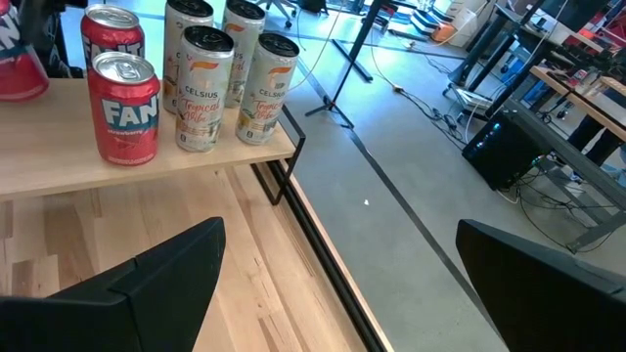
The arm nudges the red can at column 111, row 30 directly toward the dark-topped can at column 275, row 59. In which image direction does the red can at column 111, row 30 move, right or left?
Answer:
right
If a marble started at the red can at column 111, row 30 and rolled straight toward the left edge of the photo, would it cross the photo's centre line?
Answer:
no
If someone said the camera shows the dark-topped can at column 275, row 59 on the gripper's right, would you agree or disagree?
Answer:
disagree
